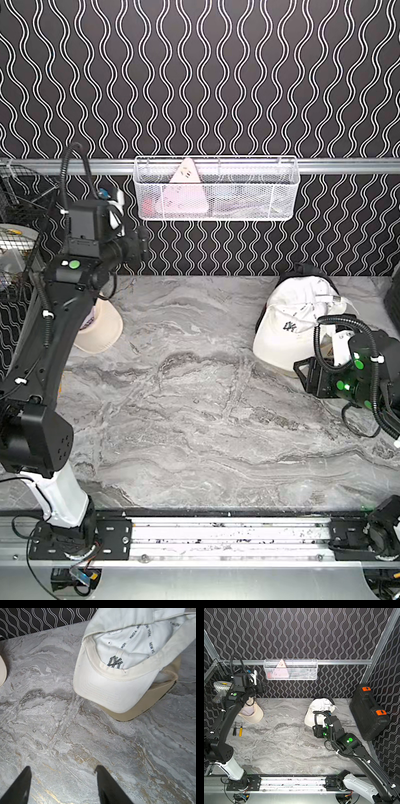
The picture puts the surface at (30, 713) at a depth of 39.0 cm.
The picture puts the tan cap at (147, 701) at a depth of 29.1 cm.
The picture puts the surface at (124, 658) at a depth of 30.5 cm.
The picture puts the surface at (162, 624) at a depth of 28.0 cm.
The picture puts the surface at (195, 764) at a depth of 31.3 cm.
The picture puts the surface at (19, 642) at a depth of 53.8 cm.
